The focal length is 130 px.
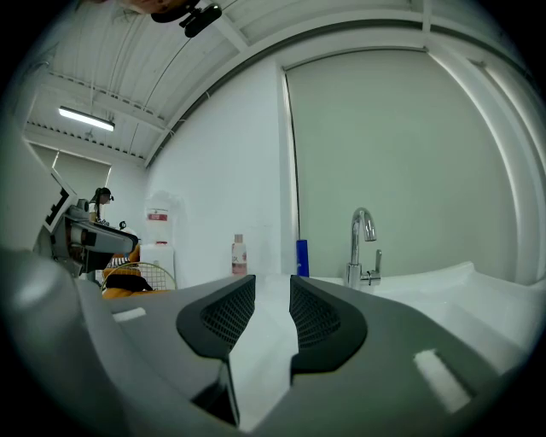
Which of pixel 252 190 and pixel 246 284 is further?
pixel 252 190

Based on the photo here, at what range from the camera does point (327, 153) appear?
605mm

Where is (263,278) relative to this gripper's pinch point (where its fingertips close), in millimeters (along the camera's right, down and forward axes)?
(-36, 200, 372)

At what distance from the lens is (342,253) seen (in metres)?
0.515

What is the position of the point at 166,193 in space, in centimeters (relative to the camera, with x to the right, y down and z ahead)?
(-97.3, -19.5, 96.8)

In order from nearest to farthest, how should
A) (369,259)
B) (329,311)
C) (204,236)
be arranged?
(329,311) → (369,259) → (204,236)

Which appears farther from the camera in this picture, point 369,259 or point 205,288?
point 369,259

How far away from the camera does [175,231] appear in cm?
100.5

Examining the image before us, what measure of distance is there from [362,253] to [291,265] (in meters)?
0.314

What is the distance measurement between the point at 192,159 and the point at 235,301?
133.2 centimetres

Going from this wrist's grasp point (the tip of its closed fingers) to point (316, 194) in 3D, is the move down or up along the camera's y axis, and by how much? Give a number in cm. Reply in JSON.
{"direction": "up", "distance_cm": 15.4}

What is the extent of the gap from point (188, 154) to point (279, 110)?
1046mm

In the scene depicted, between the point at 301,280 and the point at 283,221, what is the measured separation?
0.444 m

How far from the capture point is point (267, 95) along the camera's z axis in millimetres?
672

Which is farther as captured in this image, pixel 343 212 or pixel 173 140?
pixel 173 140

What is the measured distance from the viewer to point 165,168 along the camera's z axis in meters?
1.526

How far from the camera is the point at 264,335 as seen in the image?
0.286 metres

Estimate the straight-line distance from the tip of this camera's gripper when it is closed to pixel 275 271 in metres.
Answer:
0.425

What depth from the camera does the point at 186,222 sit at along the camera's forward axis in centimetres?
90.6

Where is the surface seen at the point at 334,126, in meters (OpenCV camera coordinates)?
(0.337, -0.489, 0.596)

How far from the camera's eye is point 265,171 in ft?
1.904

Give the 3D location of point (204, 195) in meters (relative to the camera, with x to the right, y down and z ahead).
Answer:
(-0.477, -0.136, 0.817)

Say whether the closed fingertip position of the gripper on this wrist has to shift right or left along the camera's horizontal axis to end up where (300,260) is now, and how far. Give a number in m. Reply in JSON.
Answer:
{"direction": "right", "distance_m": 0.087}

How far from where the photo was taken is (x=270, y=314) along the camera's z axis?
13.14 inches

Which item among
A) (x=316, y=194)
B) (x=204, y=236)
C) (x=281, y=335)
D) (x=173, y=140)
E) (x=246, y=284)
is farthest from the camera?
(x=173, y=140)

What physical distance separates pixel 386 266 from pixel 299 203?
496 millimetres

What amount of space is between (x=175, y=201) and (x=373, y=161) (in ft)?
4.834
